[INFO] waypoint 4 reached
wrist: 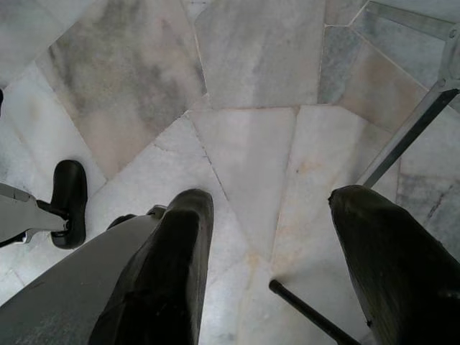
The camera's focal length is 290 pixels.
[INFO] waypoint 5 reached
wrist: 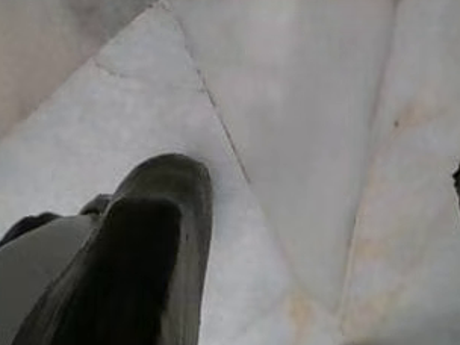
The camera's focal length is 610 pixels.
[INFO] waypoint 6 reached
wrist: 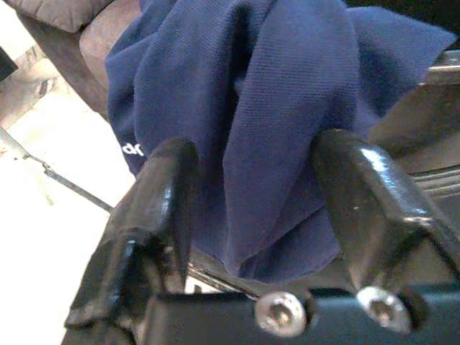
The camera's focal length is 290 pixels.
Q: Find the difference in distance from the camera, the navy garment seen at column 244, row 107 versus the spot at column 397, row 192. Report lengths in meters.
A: 0.031
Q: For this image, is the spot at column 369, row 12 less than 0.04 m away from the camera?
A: nope
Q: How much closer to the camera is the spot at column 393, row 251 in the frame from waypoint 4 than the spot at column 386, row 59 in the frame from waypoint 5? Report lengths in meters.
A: 0.570
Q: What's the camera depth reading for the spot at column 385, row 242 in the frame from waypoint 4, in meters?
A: 0.068
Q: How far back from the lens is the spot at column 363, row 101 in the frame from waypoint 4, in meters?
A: 0.644
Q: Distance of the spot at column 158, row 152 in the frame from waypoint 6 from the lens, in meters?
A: 0.087
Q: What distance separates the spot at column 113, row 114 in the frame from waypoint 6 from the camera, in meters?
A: 0.149
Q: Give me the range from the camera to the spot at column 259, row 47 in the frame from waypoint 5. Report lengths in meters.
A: 0.637
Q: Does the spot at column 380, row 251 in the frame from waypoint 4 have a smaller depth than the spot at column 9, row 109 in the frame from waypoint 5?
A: yep
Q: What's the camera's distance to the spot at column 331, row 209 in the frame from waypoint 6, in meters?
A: 0.089
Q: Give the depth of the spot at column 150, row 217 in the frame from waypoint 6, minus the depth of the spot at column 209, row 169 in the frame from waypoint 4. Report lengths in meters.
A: -0.590
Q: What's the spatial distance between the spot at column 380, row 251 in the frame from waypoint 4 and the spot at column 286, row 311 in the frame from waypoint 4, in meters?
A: 0.671
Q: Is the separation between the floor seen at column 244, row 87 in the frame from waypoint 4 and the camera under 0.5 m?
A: nope
